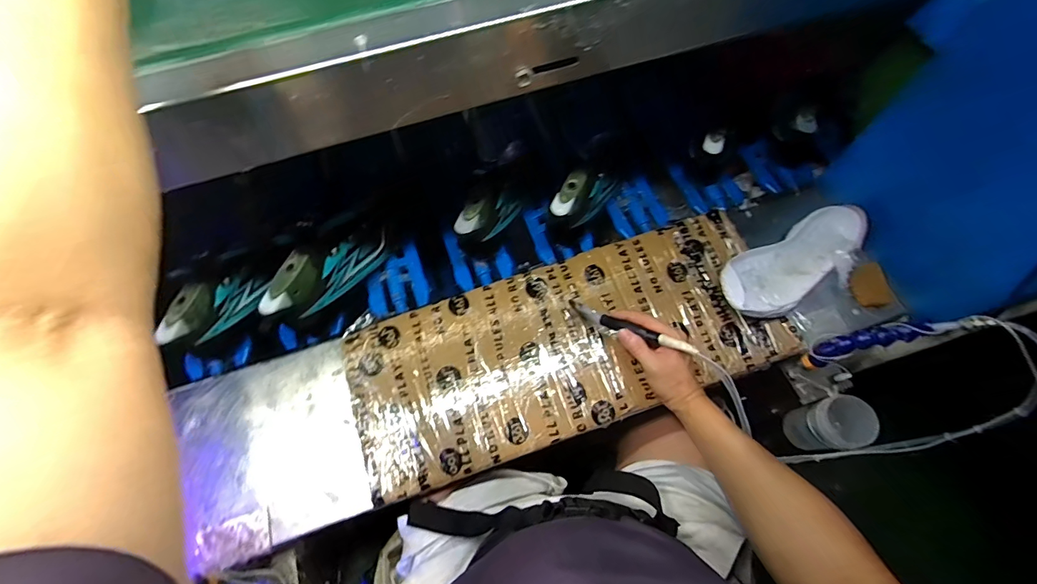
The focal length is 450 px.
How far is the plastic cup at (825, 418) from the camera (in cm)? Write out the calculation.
Edges: (782, 429), (878, 418)
True span: about 15.0 cm
Apparent span = sqrt((878 - 782)^2 + (429 - 418)^2) = 97 px
Distance from the camera = focal length * true span / apparent span = 450 * 15.0 / 97 = 69.6 cm
